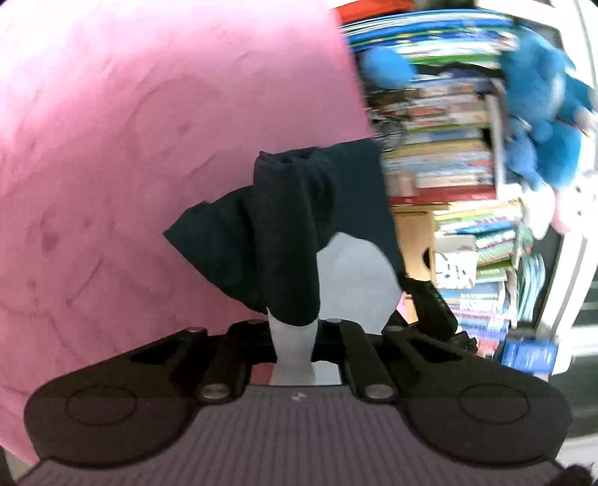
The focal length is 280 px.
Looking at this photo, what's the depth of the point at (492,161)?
about 42.7 cm

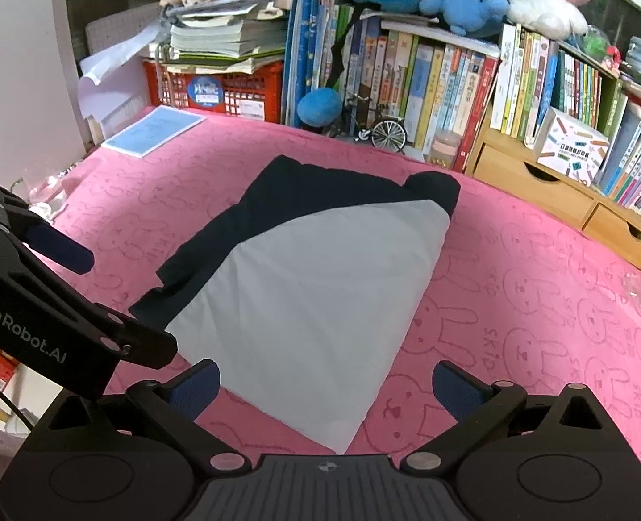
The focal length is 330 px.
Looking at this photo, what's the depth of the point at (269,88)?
about 57.7 cm

